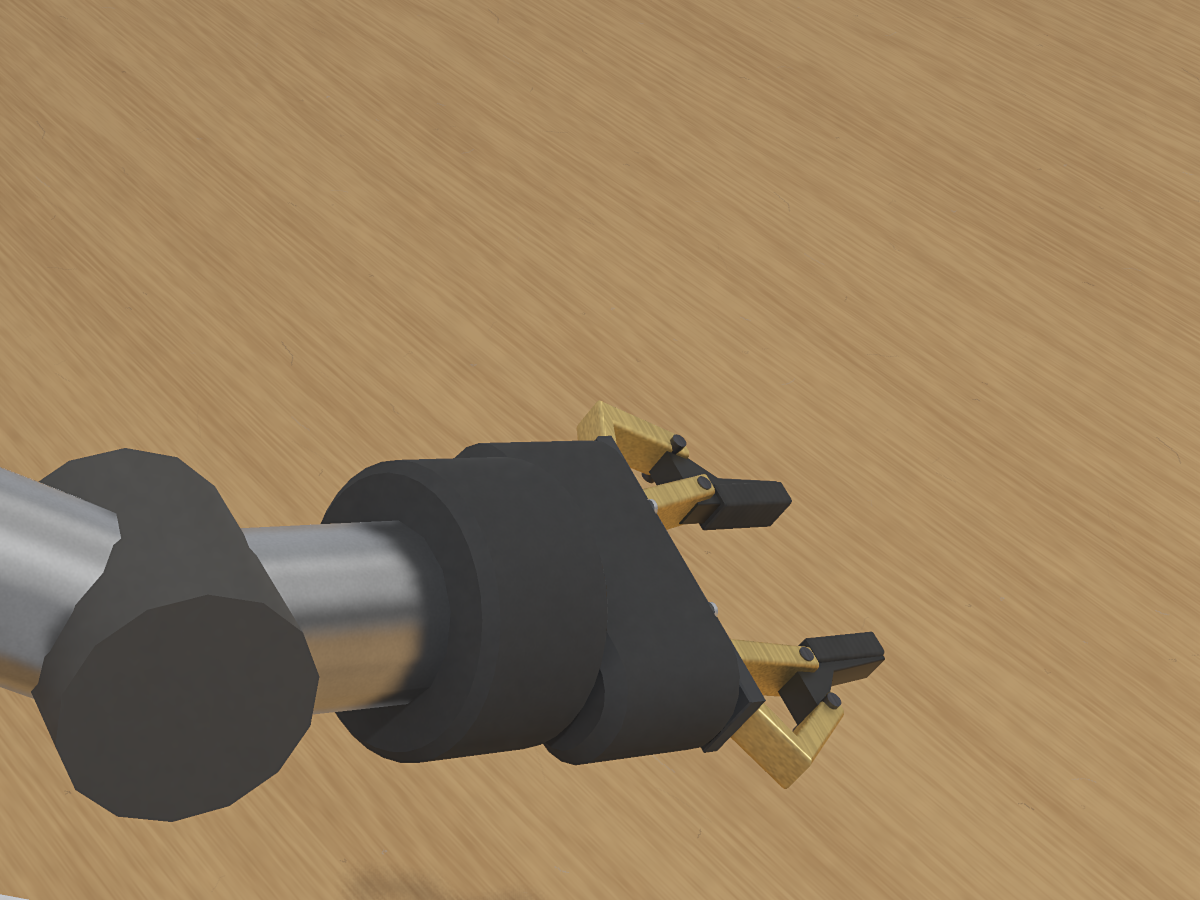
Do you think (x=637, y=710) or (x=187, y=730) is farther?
(x=637, y=710)

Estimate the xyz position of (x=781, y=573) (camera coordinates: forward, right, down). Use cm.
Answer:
(134.3, 9.0, 6.1)

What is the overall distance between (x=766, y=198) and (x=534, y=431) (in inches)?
12.13

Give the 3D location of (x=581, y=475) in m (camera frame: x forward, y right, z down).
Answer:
(0.705, -0.005, 0.007)

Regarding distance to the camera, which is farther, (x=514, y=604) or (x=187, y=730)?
(x=514, y=604)

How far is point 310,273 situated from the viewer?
160.4 centimetres

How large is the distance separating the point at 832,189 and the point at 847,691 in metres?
0.517

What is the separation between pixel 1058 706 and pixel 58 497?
2.452 ft

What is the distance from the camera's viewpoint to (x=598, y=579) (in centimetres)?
65.8

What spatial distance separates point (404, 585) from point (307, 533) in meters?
0.026

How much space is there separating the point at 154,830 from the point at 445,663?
566 millimetres

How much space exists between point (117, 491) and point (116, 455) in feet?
0.050

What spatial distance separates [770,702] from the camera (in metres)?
1.255

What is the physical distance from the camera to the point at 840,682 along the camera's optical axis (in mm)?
746

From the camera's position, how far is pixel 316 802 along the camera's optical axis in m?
1.193

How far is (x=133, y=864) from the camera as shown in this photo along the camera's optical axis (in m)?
1.158

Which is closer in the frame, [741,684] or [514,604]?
[514,604]

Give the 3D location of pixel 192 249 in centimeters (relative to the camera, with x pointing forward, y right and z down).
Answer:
(162.9, -24.4, -12.0)

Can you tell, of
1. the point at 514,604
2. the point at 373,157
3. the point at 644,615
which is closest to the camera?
the point at 514,604

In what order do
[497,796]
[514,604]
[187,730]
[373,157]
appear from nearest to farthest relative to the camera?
1. [187,730]
2. [514,604]
3. [497,796]
4. [373,157]

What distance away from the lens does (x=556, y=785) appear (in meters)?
1.203

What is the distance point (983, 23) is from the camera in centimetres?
192.0

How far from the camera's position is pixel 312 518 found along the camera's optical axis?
1383mm
